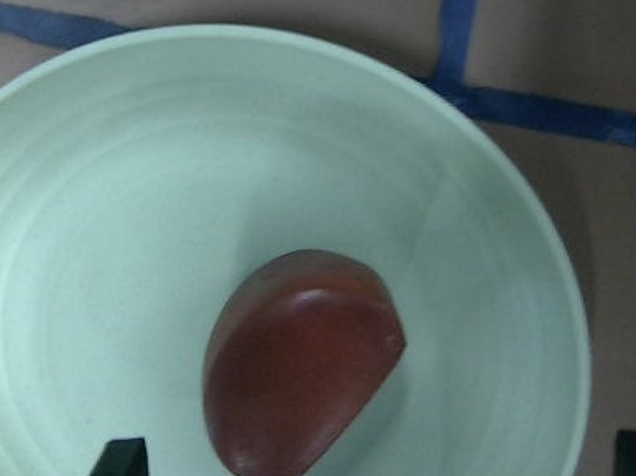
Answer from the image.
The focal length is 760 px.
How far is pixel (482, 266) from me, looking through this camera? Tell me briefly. Pixel (482, 266) lies at roughly 0.214 metres from the camera.
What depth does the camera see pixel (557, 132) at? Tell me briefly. The depth of pixel (557, 132) is 0.207 metres.
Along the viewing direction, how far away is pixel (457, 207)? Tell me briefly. The distance between the lens and pixel (457, 207) is 0.208 metres.
